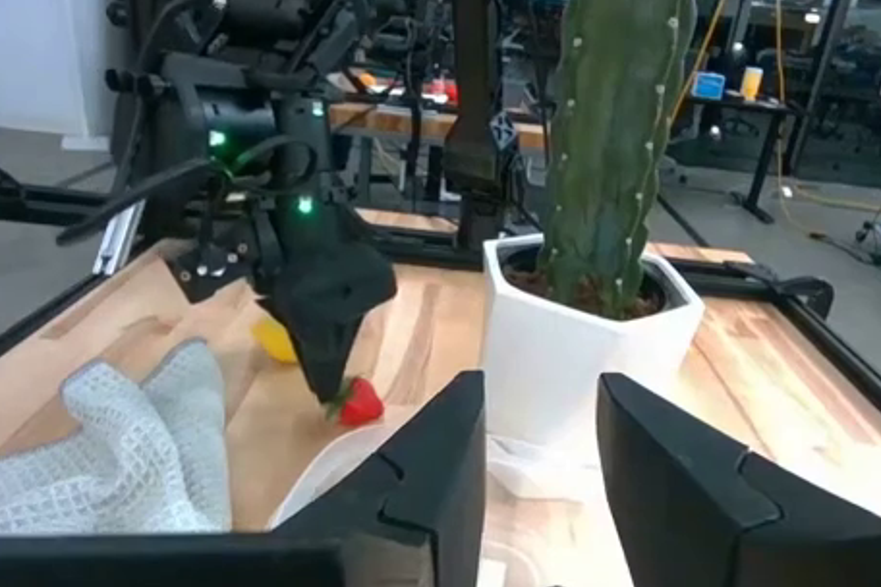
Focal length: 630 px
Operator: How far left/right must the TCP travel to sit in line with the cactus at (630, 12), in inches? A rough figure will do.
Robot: right by 2 inches
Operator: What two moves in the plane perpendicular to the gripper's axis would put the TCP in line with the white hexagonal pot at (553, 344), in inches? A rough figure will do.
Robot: right by 1 inch / down by 4 inches
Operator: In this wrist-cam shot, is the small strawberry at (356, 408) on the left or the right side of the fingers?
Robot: left
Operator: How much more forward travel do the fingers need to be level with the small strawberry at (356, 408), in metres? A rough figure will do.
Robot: approximately 0.29 metres
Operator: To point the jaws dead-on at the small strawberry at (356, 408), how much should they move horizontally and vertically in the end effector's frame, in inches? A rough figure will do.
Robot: left by 4 inches, then down by 7 inches
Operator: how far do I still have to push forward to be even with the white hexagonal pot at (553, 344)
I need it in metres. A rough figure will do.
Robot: approximately 0.23 metres
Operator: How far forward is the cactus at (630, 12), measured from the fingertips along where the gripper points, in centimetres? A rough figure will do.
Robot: approximately 25 centimetres
